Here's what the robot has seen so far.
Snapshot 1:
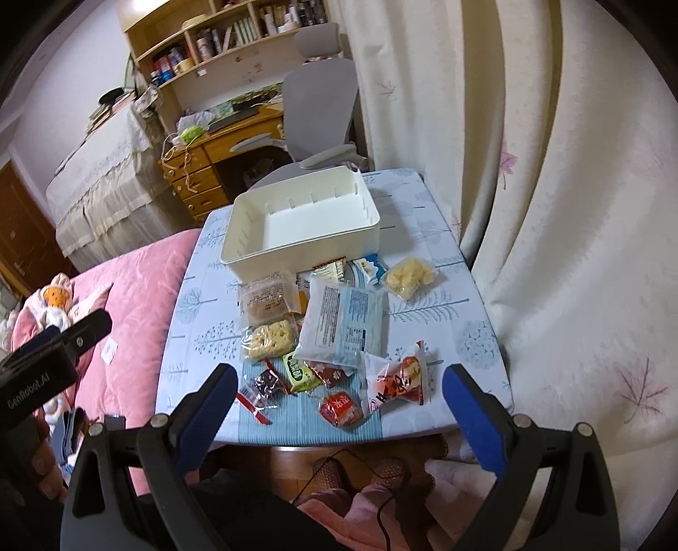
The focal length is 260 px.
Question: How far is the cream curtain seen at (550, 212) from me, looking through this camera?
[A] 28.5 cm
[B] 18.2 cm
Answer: B

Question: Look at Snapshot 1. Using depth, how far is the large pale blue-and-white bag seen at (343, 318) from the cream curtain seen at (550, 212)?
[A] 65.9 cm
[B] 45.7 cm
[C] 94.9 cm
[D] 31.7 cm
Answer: D

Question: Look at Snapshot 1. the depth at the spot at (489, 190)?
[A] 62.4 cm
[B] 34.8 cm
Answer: B

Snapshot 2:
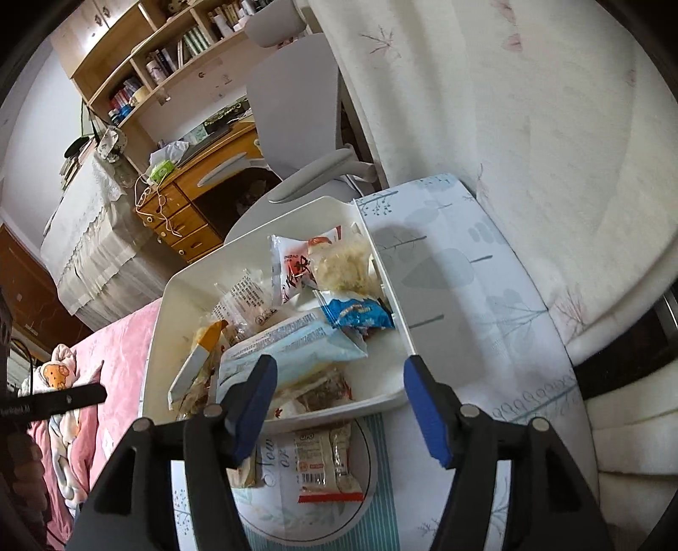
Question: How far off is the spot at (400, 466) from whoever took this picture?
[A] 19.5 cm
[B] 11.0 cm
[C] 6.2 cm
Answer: A

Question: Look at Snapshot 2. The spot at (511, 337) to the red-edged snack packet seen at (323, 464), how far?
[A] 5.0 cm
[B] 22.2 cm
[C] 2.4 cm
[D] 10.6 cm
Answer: B

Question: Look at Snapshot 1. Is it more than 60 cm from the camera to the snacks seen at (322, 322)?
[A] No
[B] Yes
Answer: A

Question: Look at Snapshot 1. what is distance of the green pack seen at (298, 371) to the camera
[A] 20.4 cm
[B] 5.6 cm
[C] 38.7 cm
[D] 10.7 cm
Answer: C

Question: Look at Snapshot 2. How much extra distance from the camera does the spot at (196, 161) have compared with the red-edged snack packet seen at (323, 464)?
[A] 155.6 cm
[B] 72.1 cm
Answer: B

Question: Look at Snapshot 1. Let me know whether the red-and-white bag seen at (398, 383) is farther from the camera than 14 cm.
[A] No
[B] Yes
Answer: B

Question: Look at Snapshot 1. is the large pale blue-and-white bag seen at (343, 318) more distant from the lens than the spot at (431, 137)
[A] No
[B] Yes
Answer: A

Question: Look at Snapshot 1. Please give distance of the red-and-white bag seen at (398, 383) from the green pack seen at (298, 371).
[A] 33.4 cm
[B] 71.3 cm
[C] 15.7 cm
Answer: C

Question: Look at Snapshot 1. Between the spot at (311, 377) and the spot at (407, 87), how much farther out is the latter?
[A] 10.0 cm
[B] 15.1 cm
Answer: A

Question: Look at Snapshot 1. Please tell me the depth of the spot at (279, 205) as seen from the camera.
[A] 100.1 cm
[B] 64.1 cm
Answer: B

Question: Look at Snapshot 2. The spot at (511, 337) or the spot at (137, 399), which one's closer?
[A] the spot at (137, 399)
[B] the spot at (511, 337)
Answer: B

